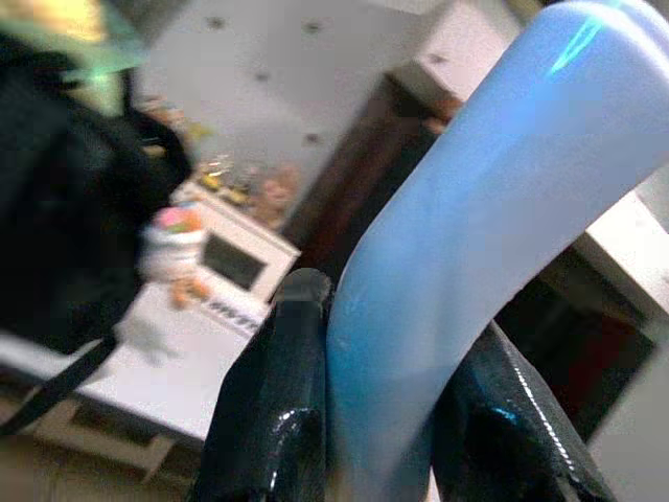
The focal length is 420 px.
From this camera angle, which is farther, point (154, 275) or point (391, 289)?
point (154, 275)

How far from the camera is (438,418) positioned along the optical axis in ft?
0.214

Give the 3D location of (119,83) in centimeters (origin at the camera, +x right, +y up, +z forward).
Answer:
(-21.6, 16.3, 42.1)

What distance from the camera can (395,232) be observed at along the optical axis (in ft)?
0.205

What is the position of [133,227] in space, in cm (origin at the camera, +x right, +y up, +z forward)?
(-22.4, 2.0, 46.6)

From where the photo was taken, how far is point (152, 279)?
0.498 metres

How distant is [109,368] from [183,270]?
0.155 metres

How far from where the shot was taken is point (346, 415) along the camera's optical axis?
6.5 centimetres

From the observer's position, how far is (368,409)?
0.064 m

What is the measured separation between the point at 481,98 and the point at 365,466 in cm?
6.0

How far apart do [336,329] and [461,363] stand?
0.019 meters

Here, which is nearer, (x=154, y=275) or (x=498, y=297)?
(x=498, y=297)

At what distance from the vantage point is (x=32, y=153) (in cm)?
33.3

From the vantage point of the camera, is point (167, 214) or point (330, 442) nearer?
point (330, 442)

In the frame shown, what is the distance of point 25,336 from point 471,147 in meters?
0.516

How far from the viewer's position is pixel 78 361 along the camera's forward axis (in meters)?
0.444

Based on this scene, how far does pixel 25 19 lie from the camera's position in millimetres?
333

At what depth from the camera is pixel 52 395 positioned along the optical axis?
42.2cm

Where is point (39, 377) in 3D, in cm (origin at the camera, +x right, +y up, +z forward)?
(-30.6, -13.6, 43.4)
